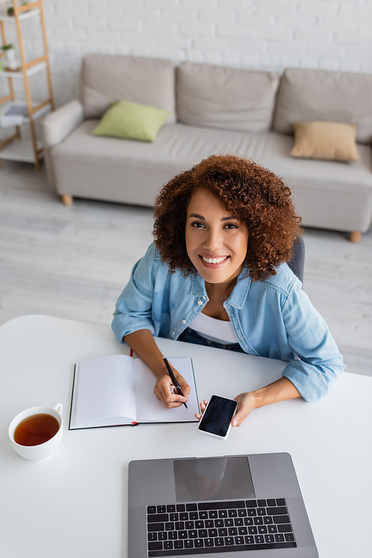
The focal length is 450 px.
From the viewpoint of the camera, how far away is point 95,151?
2883 mm

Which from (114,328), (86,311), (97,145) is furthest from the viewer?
(97,145)

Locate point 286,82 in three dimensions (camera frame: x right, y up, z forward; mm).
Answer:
(671, 1306, 3008)

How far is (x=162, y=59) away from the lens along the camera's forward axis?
3.27 m

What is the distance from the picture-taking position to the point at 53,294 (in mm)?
2385

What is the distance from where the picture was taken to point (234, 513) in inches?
32.1

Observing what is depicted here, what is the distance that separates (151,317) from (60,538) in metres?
0.62

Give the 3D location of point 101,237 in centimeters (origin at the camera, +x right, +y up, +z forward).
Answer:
(-53, 26, 285)

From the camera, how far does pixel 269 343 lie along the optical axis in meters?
1.22

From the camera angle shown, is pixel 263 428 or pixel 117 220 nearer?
pixel 263 428

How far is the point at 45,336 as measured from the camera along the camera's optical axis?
3.82 ft

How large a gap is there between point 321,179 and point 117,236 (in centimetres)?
129

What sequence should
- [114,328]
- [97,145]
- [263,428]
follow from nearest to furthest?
[263,428] < [114,328] < [97,145]

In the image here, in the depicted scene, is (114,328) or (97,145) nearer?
(114,328)

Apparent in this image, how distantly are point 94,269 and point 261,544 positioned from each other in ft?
6.50

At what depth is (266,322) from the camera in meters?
1.18

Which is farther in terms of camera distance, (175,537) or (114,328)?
(114,328)

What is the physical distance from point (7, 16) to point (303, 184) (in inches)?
89.2

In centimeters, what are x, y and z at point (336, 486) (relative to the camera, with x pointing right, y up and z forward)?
(29, -40, 87)

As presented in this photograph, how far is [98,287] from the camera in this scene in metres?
2.44

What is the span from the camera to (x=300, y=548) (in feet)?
2.55

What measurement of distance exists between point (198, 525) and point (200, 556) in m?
0.05

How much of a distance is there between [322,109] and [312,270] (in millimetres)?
1121
